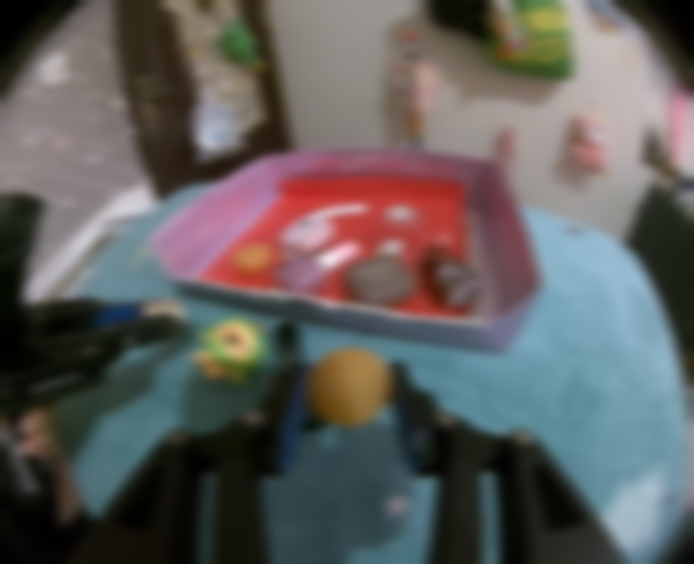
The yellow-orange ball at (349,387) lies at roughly 108 mm from the camera.
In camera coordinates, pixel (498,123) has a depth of 762 mm.
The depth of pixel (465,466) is 55 mm.
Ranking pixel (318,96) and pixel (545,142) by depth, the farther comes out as pixel (318,96).
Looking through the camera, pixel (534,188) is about 870 mm away.
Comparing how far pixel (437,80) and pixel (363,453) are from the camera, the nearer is pixel (363,453).
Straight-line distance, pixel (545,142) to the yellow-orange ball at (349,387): 1206 mm.
